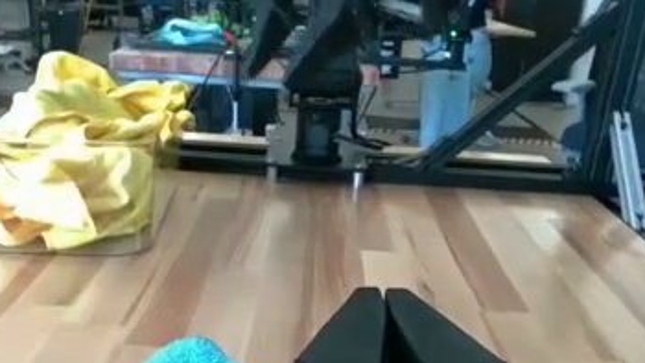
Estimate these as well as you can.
Given the point at <340, 17> and the point at <625, 269>, return the one farther from the camera.

the point at <625, 269>

Work out how far the point at <8, 356> is from the camera's viewpoint. No need to be exact.

382 mm

Please report the distance between the lens and the point at <65, 260>. No need to be exact.

511 mm

Depth to the point at <41, 282>, please. No need to be exact.

475 mm

